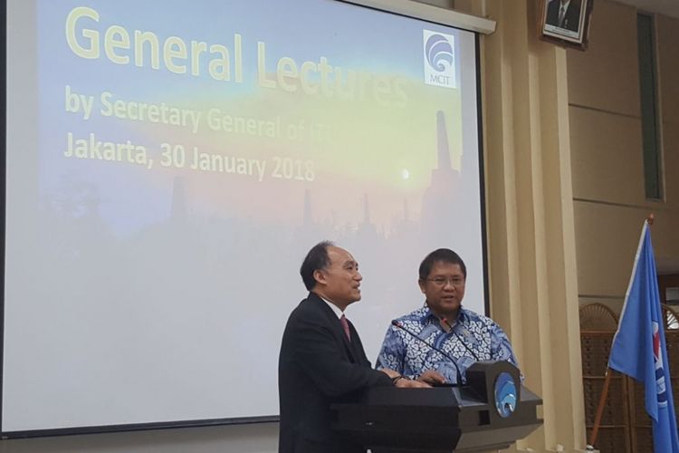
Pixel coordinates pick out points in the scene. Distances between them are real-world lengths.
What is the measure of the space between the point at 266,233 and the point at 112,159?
0.89 metres

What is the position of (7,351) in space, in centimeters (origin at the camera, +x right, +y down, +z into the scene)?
(-135, 51, 399)

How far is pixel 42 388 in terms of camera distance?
406 centimetres

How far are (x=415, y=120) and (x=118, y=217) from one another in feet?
6.39

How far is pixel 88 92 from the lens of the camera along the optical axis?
4297mm

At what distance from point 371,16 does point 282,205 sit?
130 cm

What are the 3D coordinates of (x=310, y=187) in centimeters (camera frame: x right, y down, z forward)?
(-15, -20, 504)

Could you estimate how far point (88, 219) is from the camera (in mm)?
4258

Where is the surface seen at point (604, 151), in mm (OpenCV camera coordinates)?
(1800, -508, 6648)

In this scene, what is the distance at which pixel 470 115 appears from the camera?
589 cm

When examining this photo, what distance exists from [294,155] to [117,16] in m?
1.12

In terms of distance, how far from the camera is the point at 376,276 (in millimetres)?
5289

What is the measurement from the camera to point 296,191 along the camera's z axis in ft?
16.4

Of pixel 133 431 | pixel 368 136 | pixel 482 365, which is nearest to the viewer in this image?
pixel 482 365

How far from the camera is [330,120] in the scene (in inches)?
204

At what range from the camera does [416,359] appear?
10.6ft

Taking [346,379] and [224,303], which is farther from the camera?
[224,303]

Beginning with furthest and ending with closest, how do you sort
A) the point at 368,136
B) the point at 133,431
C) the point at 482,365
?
the point at 368,136 > the point at 133,431 > the point at 482,365

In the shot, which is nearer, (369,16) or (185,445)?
(185,445)

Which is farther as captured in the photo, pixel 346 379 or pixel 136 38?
pixel 136 38

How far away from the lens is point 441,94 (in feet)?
18.8

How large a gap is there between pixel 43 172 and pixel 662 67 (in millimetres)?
4844

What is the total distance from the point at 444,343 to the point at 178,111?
1971mm
